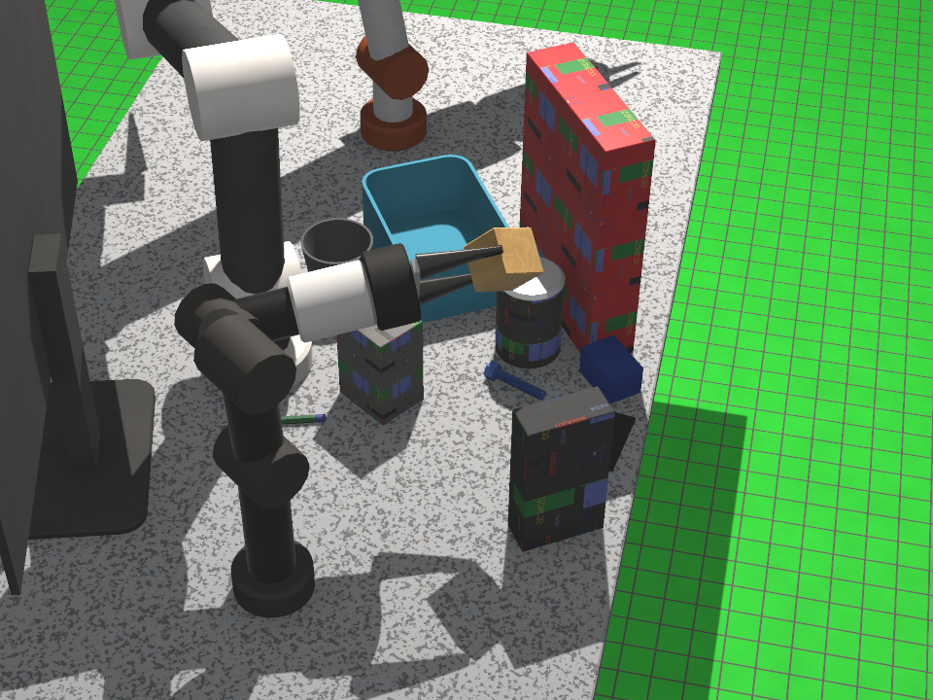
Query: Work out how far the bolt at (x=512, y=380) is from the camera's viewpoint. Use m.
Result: 1.84 meters
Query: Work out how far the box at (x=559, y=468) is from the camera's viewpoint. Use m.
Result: 1.61 meters
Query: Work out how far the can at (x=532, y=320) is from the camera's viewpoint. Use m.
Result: 1.82 meters
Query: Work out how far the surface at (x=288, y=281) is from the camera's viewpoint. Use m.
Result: 1.57 meters
